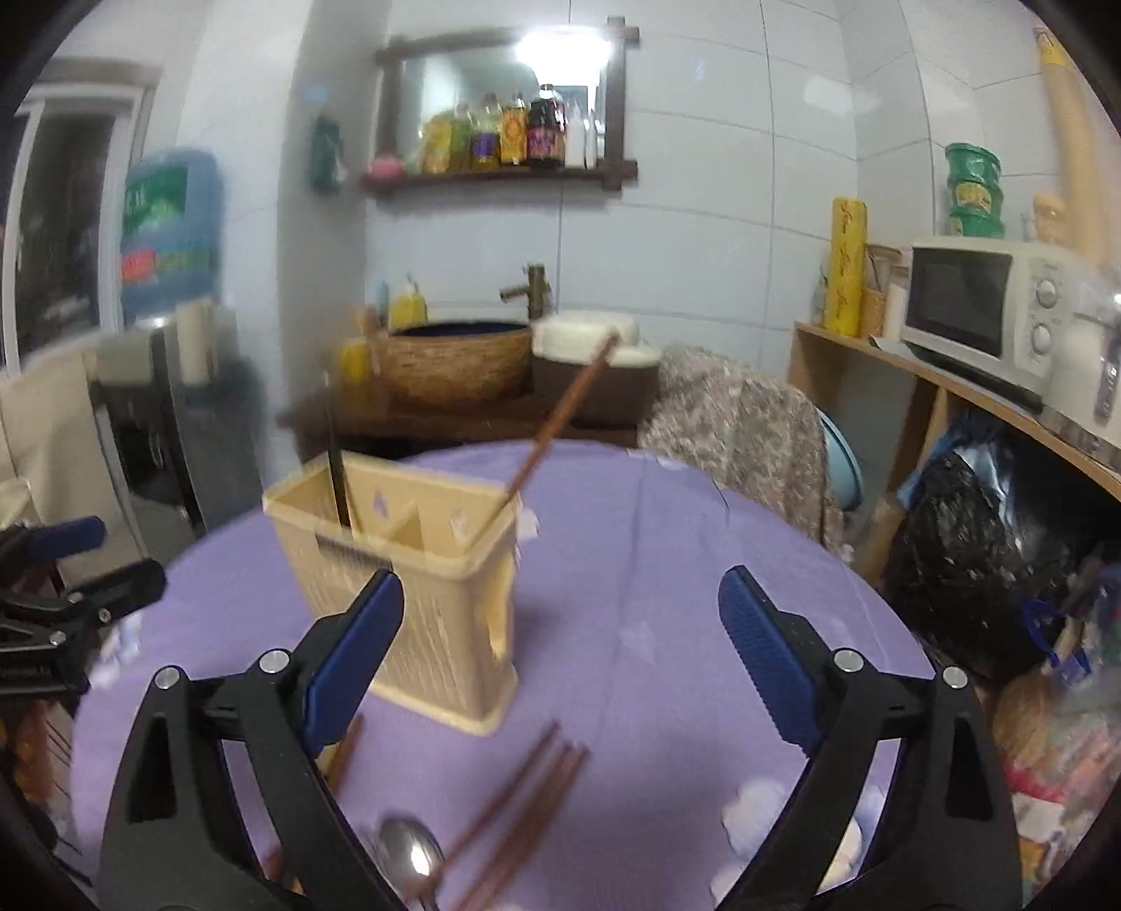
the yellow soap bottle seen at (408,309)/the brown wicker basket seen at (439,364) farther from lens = the yellow soap bottle
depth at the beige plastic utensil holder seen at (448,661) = 0.21 meters
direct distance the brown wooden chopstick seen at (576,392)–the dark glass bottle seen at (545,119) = 1.01 meters
